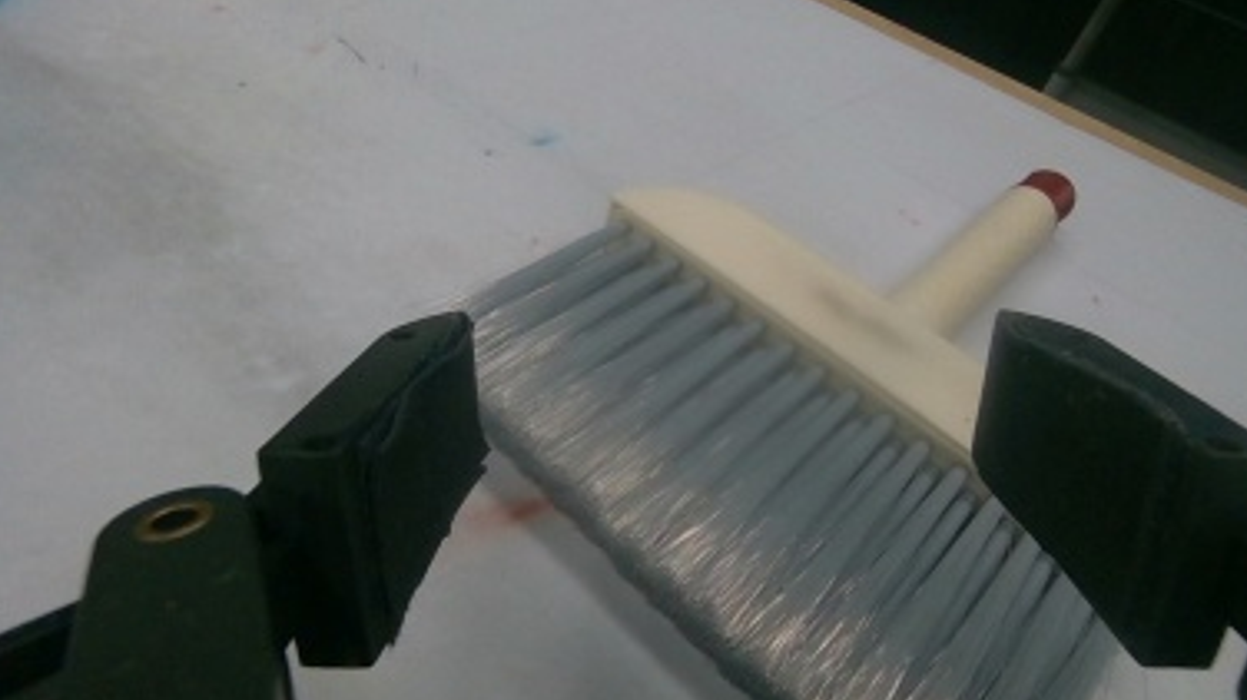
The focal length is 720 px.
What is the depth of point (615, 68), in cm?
31.2
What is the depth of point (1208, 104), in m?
1.355
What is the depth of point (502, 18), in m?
0.323
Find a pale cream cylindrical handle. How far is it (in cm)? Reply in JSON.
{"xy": [963, 277], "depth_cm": 22.0}
